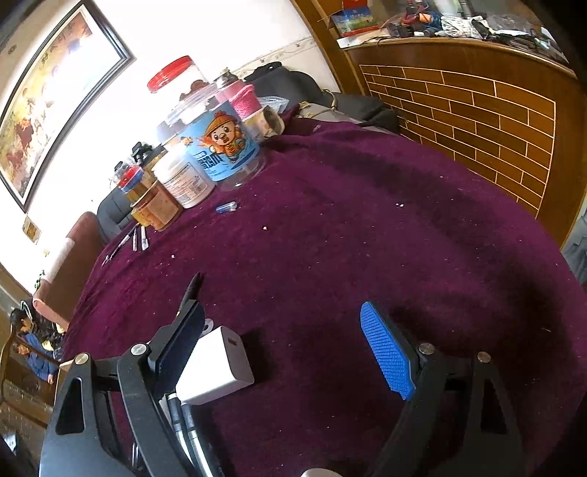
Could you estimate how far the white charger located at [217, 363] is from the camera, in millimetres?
Approx. 131 mm

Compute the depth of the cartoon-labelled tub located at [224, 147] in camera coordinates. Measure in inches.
Approx. 11.7 in

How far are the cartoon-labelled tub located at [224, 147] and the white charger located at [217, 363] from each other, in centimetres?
Approx. 27.7 cm

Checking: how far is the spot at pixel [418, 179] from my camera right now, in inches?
Approx. 6.2 in

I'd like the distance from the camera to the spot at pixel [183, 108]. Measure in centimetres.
Approx. 25.7 cm

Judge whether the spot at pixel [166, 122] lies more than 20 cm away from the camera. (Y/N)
Y

